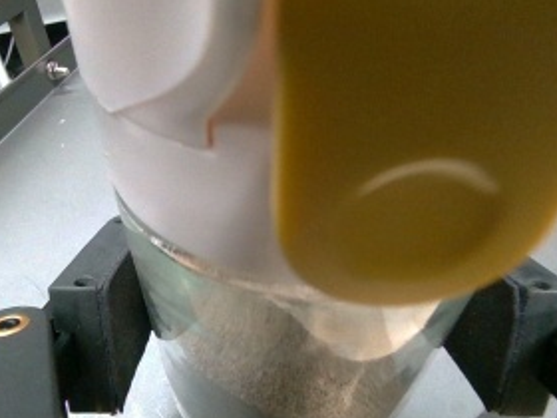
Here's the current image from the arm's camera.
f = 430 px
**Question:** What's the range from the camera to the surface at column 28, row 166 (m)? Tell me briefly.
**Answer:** The surface at column 28, row 166 sits about 0.176 m away.

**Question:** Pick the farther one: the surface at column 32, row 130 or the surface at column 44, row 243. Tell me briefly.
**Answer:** the surface at column 32, row 130

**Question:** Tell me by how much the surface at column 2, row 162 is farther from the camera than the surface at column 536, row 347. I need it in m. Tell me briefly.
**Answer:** The gap is 0.101 m.

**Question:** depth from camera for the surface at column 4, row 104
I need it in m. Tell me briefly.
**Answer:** I'd say 0.188 m.

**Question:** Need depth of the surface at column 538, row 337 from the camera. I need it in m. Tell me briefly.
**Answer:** Roughly 0.074 m.

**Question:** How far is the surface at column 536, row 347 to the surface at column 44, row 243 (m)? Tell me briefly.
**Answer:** It's about 0.149 m.

